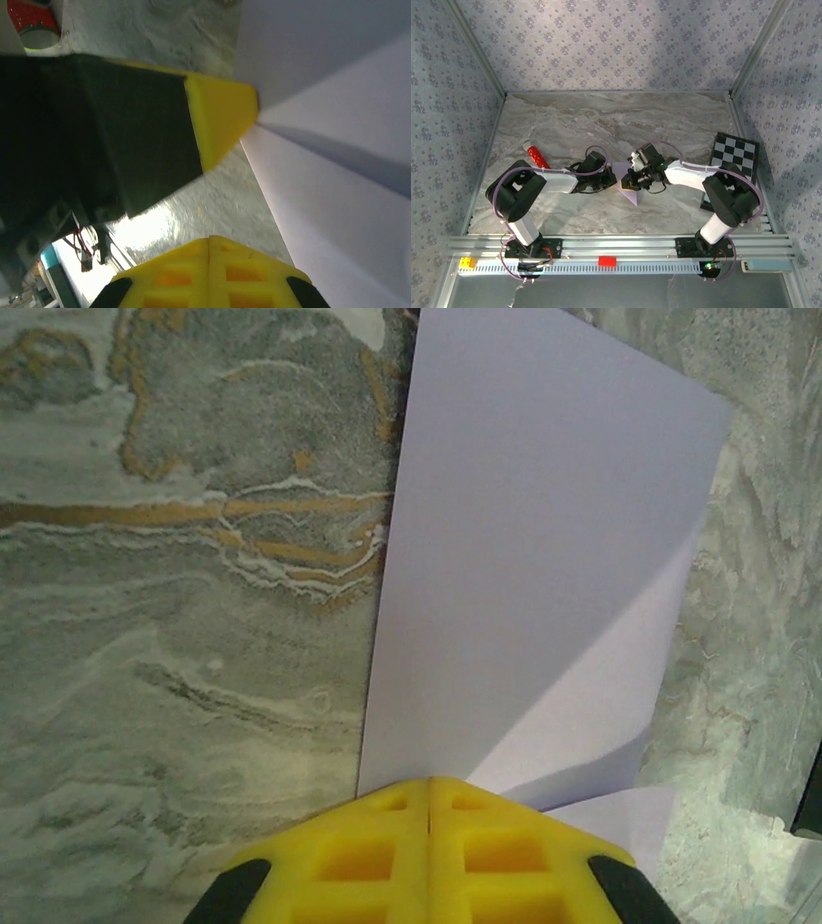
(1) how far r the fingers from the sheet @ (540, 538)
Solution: 0.056 metres
